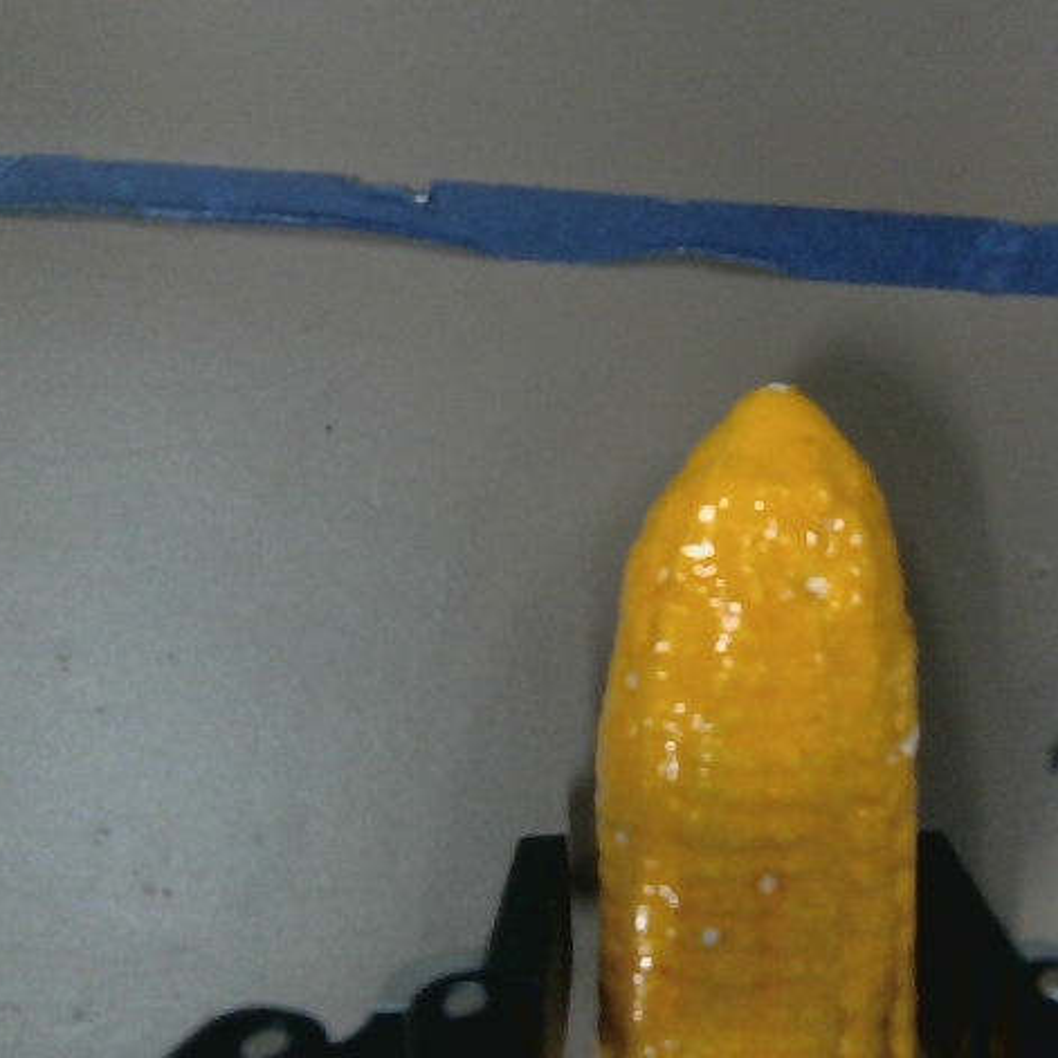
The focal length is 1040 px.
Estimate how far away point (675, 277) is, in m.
0.144
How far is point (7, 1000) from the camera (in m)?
0.159
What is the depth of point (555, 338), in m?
0.145
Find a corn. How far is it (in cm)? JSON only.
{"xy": [760, 708], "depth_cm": 12.2}
